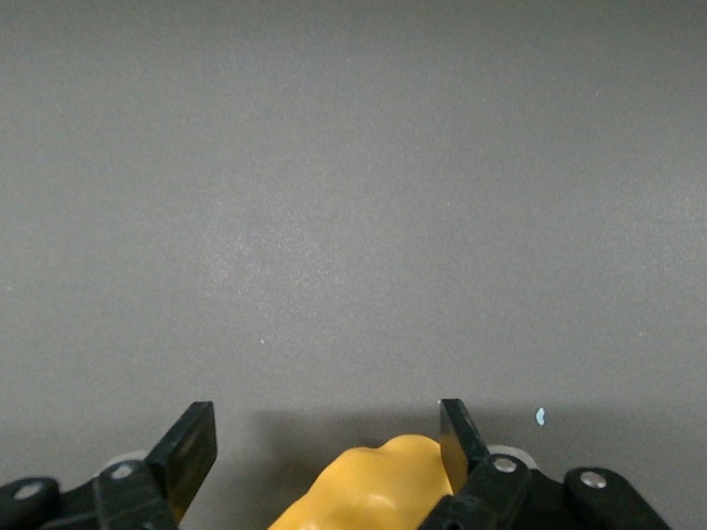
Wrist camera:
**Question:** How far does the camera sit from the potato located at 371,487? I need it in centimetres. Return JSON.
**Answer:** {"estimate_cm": 14}

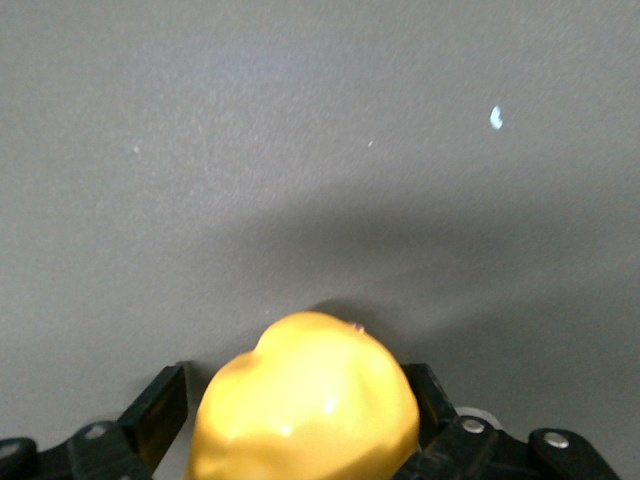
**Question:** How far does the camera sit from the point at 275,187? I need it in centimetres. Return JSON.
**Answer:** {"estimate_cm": 14}

